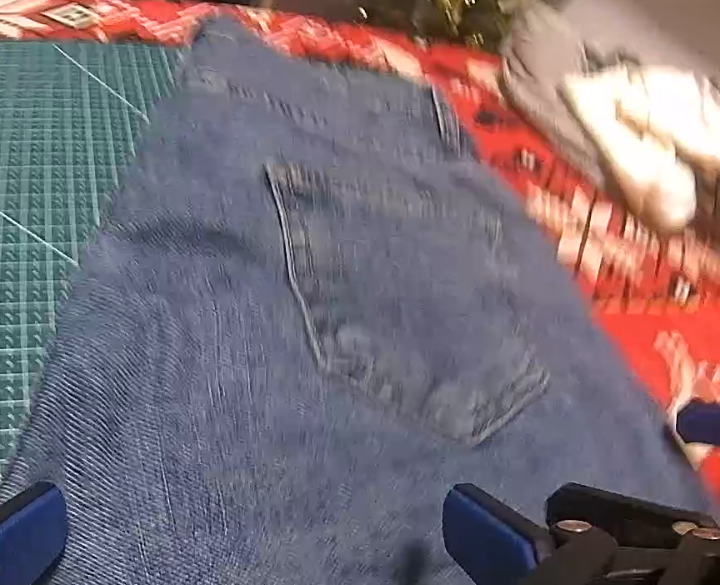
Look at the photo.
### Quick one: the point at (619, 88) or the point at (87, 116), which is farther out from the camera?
The point at (619, 88).

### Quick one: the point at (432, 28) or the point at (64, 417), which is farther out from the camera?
The point at (432, 28).

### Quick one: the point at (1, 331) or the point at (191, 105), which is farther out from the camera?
The point at (191, 105).

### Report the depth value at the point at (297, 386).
7.8 in.

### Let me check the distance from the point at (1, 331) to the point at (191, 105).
4.9 in.

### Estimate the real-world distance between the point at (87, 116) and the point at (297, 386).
7.3 in.

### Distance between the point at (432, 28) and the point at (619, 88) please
47.8 in.

